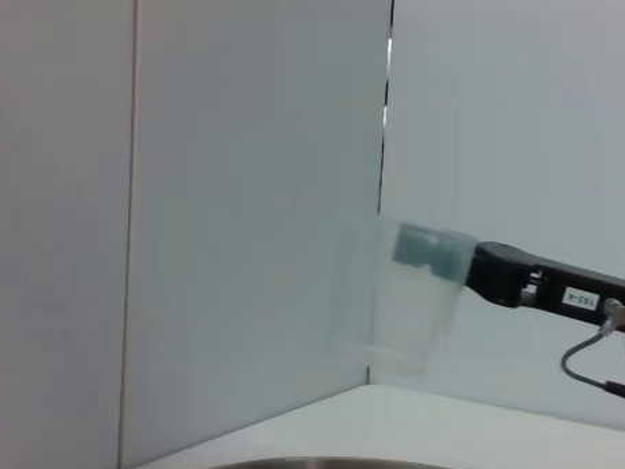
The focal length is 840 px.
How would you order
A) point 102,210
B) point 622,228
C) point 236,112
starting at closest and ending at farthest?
1. point 102,210
2. point 236,112
3. point 622,228

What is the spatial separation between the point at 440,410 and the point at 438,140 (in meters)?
0.294

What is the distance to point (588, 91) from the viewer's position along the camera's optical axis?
851 mm

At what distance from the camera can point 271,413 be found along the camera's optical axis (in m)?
0.794

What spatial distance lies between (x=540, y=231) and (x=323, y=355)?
26.1 cm

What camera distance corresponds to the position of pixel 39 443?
0.558m

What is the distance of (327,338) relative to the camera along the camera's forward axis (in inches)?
34.80

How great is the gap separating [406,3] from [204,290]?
1.431ft

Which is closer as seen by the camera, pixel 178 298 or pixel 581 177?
pixel 178 298

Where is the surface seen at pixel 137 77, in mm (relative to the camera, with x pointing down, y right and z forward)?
(-113, -127, 614)

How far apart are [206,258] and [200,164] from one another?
7.8cm

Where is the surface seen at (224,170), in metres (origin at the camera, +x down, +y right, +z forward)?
(-0.054, -0.074, 0.709)

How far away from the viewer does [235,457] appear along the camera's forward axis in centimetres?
67.7

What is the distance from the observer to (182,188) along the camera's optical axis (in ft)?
2.183

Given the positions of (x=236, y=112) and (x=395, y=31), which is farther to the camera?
(x=395, y=31)

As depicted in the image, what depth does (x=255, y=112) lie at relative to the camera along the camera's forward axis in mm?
743

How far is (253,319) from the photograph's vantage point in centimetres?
76.1

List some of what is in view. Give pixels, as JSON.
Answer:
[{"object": "grain cup", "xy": [418, 293]}]
